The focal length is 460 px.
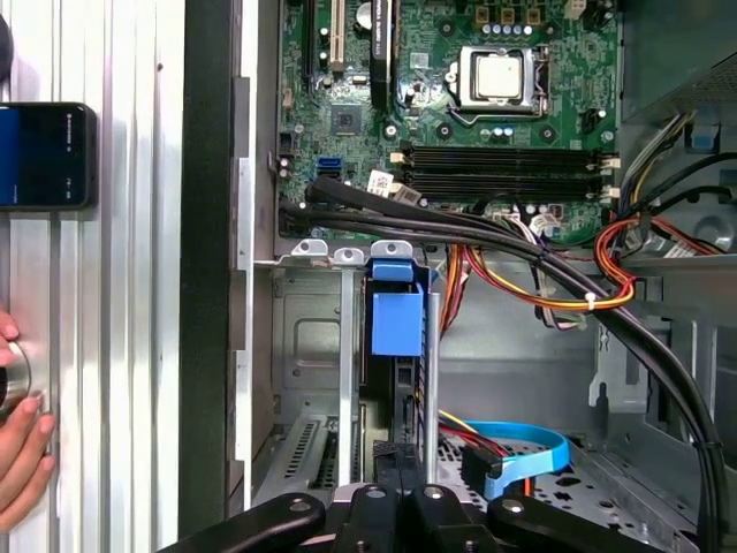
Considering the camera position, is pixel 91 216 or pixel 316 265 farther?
pixel 91 216

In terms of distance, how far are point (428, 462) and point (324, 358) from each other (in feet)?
0.52

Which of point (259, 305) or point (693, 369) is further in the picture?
point (259, 305)

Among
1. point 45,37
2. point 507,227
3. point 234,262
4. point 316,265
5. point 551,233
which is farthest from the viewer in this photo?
point 45,37

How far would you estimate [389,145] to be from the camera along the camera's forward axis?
0.33 metres

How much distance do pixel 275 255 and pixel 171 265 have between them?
0.09 m

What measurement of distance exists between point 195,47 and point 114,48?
0.23 m

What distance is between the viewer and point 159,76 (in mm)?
346

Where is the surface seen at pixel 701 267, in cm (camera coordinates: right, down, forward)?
(17.7, -0.8, 24.0)

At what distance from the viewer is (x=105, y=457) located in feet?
1.15

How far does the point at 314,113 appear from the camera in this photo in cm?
32.6

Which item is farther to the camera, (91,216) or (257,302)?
(91,216)

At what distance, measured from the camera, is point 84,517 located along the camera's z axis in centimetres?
34.9

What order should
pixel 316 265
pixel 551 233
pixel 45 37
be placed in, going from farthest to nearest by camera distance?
pixel 45 37, pixel 551 233, pixel 316 265

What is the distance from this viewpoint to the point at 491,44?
32.5cm

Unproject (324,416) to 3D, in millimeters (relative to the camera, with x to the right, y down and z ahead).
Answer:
(-33, 100, 338)

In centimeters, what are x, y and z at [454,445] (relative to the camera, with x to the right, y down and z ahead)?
(6.0, 11.5, 32.2)

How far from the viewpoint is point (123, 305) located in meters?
0.35

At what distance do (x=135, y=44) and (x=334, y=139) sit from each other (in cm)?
17.5

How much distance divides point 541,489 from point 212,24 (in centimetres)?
29.2

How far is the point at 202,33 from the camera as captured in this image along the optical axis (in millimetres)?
172

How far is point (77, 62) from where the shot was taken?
344mm

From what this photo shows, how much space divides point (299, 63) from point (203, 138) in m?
0.18
